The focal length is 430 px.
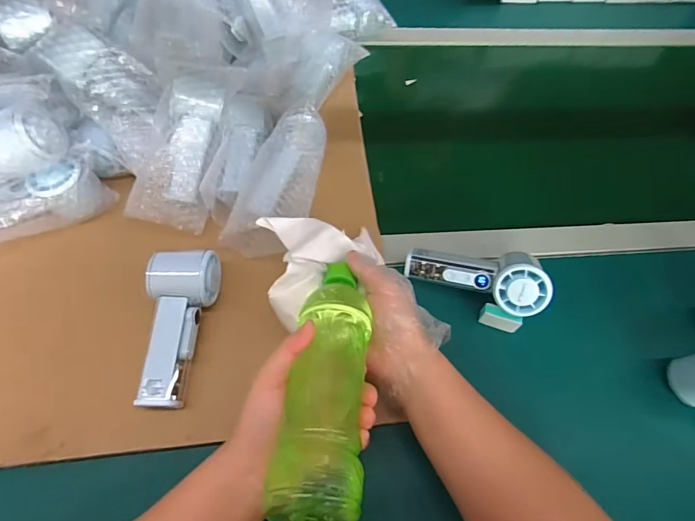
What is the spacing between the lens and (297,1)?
1.873 ft

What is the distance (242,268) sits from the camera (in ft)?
1.583

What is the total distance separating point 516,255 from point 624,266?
0.260 m

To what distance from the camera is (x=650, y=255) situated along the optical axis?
23.93 inches

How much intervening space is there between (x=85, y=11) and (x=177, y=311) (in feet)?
1.192

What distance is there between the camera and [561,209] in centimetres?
120.5

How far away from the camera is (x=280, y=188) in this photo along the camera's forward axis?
0.490 metres

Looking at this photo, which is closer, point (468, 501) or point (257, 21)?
point (468, 501)

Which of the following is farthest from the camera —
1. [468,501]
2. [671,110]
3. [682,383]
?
[671,110]

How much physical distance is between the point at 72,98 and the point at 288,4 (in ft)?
0.959

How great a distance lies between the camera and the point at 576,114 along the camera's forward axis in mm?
1032

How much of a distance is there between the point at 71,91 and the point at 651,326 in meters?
0.752

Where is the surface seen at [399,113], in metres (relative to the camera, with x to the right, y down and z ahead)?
(0.172, -0.486, 1.382)

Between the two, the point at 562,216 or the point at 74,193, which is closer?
the point at 74,193

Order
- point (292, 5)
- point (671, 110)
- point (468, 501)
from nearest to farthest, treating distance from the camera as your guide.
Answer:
point (468, 501) < point (292, 5) < point (671, 110)

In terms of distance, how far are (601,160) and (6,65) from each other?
114.3 cm

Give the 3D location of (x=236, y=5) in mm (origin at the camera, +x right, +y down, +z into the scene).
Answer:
(-154, -357, 586)

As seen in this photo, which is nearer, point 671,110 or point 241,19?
point 241,19

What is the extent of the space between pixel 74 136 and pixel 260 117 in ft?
0.710

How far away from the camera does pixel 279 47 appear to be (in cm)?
59.7

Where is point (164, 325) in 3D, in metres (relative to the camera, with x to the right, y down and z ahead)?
(-0.173, 0.060, 0.417)

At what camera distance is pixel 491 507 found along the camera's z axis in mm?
342

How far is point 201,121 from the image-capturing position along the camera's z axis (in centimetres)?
47.2
